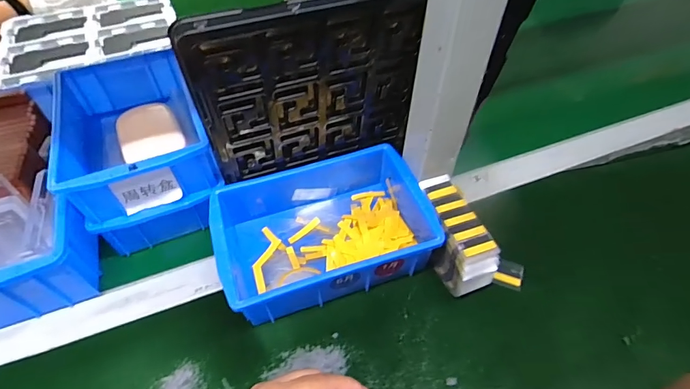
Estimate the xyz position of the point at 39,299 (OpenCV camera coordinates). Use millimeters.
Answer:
(-282, 97, 356)

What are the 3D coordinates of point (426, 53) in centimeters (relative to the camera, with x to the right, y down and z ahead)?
(6.5, -11.2, 30.6)

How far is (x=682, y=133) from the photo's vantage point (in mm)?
514

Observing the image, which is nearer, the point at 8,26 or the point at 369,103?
the point at 369,103

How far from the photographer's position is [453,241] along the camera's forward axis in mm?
348

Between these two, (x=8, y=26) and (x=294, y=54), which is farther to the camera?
(x=8, y=26)

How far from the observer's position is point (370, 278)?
360mm

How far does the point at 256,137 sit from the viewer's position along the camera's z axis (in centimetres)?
35.5

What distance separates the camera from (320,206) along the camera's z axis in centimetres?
43.8

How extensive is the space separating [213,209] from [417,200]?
19.7 cm

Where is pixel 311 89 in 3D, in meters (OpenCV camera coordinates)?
(-0.029, -0.091, 0.335)

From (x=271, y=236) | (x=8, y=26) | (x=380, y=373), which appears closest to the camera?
(x=380, y=373)

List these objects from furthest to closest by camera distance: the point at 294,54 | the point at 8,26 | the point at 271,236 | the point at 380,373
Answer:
the point at 8,26 → the point at 271,236 → the point at 380,373 → the point at 294,54

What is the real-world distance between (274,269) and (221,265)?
6.6 centimetres

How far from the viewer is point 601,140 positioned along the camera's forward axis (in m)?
0.510

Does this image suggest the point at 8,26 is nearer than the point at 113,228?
No

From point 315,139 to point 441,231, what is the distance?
15.1 centimetres

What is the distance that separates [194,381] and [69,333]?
132mm

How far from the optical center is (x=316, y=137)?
0.383 m

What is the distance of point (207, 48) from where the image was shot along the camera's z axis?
0.263 meters

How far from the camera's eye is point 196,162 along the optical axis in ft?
1.175

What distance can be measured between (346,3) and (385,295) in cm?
26.0

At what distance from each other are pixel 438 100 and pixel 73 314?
388 mm
